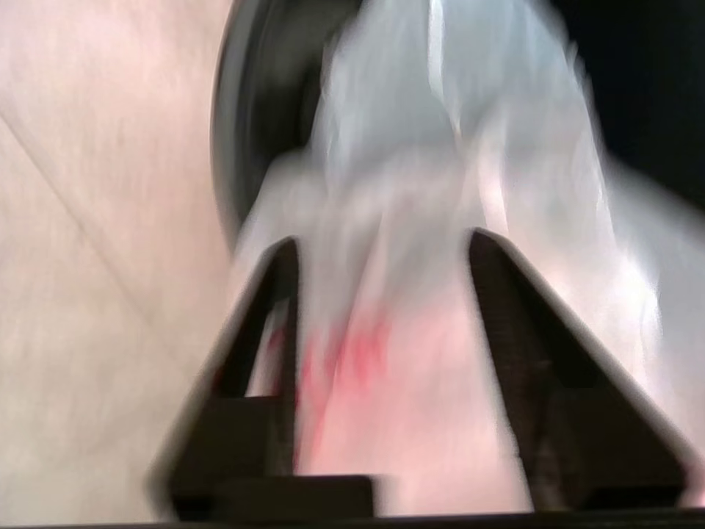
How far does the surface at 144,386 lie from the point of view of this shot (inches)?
It's about 19.6in away.
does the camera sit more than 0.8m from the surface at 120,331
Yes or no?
no
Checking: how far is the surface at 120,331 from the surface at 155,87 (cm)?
The distance is about 23.8cm.
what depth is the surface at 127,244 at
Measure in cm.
45.1cm from the camera.
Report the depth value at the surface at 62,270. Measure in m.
Estimated at 0.453m.
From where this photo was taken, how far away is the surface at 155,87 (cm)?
Roughly 41.4cm from the viewpoint.
